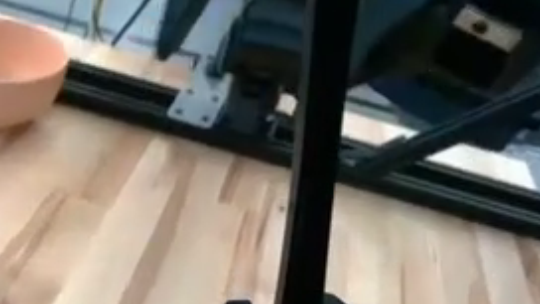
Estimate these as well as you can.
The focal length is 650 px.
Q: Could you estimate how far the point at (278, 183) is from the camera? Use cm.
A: 67.2 centimeters
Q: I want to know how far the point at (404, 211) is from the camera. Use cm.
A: 68.8 centimeters
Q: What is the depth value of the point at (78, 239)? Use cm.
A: 52.0 centimeters
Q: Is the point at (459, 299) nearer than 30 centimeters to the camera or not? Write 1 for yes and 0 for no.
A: 0
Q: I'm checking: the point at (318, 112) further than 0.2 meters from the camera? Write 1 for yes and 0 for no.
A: 0
